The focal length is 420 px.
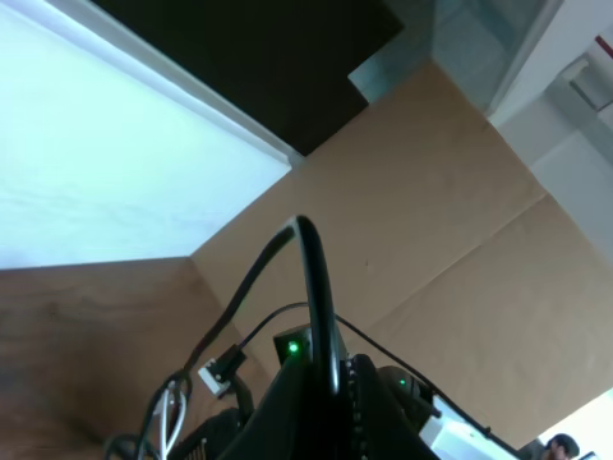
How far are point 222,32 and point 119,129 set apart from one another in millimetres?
232

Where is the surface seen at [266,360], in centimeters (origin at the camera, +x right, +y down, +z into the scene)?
(-9.9, 32.8, 104.7)

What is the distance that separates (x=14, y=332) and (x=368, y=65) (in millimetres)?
882

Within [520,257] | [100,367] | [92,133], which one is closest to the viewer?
[92,133]

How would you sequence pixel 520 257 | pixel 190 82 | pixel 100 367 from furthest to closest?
pixel 520 257
pixel 100 367
pixel 190 82

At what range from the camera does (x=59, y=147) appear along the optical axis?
0.475 m

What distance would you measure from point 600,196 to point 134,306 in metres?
2.847

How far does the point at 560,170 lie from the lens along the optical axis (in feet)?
8.542

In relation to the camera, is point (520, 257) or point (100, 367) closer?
point (100, 367)

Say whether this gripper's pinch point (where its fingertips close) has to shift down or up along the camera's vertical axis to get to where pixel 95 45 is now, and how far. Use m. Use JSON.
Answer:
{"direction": "up", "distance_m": 0.205}

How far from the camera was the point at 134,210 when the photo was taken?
71.1 cm

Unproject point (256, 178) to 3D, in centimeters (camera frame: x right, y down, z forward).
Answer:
(-11.2, -11.7, 94.7)

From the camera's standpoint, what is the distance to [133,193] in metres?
0.660

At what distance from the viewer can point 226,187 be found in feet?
2.890

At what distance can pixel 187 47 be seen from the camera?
60.1 cm

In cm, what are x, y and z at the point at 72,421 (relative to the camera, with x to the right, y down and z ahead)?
(-30.0, 24.5, 54.5)

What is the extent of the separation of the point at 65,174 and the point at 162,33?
22.2 cm

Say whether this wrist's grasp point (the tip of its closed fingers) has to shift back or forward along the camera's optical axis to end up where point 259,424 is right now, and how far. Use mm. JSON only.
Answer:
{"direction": "back", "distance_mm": 32}

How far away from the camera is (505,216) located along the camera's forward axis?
0.906 metres

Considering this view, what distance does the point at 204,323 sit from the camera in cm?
95.6

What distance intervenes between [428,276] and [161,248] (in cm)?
60.8

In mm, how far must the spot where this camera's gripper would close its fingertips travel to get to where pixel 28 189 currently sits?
532

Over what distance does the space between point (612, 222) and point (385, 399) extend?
3140mm

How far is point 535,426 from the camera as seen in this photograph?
0.885 metres

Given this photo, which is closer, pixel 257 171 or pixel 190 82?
pixel 190 82

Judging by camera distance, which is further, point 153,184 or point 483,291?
point 483,291

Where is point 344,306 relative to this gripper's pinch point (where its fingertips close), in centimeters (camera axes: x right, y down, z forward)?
(8.7, 14.9, 90.2)
